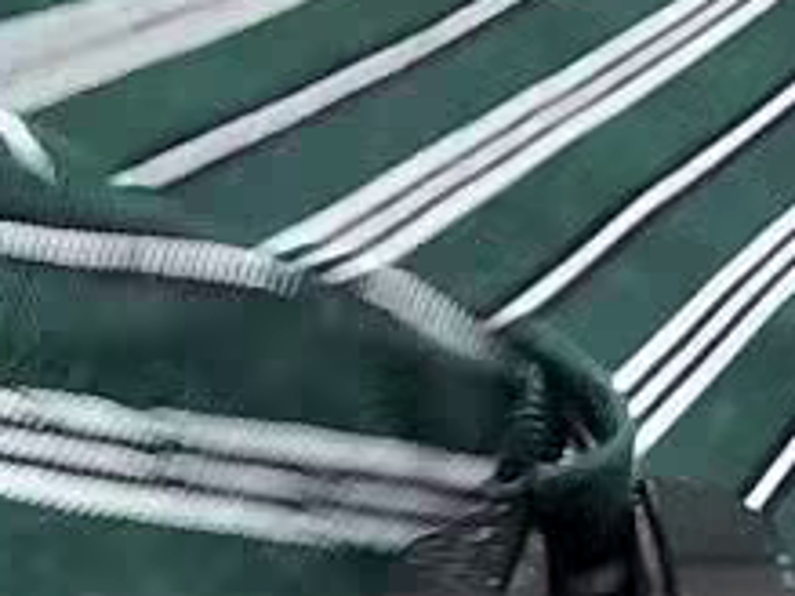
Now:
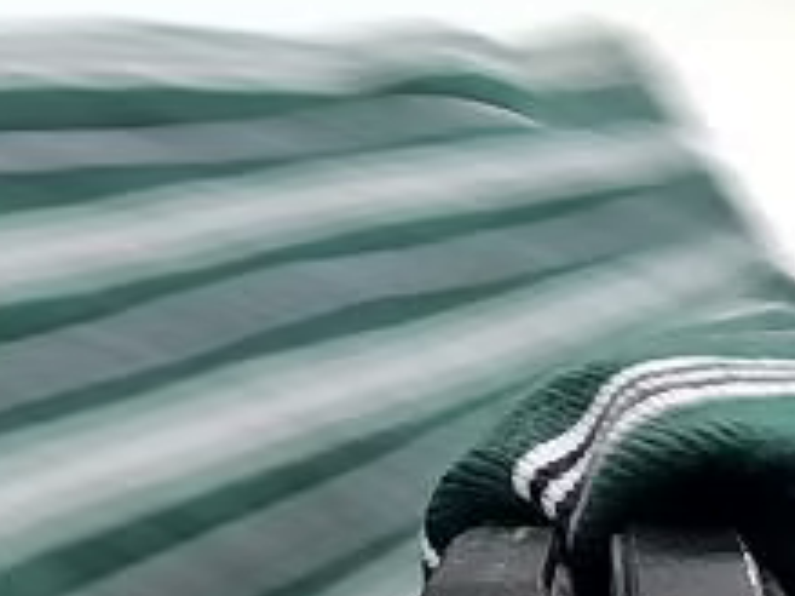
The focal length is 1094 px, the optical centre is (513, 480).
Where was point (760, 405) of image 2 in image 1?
moved
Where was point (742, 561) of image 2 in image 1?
on the gripper
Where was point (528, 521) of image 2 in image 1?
on the gripper
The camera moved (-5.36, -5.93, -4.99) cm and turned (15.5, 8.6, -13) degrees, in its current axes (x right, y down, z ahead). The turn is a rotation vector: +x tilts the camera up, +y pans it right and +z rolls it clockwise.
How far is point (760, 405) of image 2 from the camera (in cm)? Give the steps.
Match in image 1: it moved, so can't triangulate
Depth by eye ≈ 9.5 cm
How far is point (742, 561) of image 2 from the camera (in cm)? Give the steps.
Match in image 1: it moves with the camera, so can't triangulate
Depth by eye ≈ 8.2 cm
